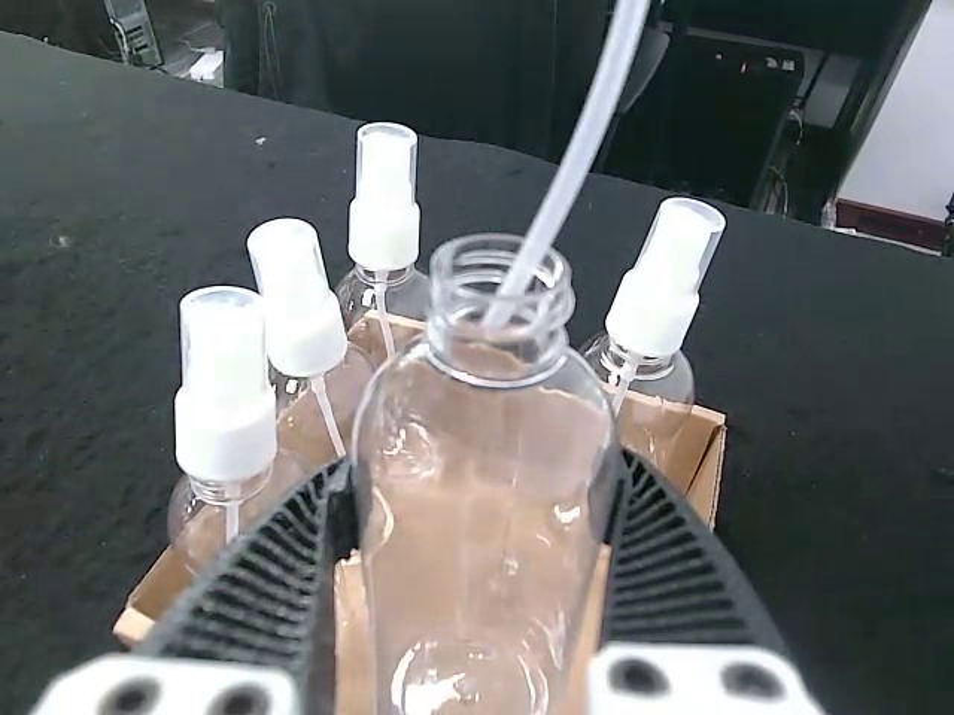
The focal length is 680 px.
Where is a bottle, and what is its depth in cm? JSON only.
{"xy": [485, 520], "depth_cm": 11.3}
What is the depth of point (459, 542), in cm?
11.5
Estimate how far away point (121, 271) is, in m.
0.348
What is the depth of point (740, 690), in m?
0.074
